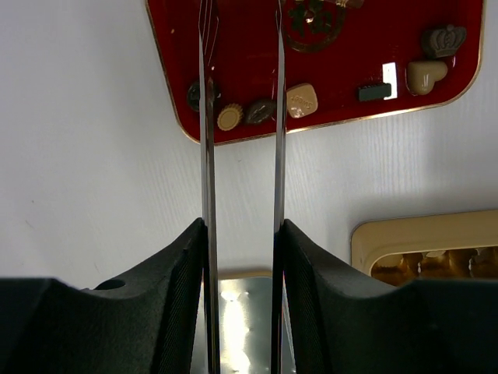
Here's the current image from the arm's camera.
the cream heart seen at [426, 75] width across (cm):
2.8
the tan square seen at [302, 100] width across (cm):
2.5
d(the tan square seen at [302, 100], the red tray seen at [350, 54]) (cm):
5.3
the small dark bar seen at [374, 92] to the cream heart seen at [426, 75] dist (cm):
4.0
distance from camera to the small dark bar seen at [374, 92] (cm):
24.6
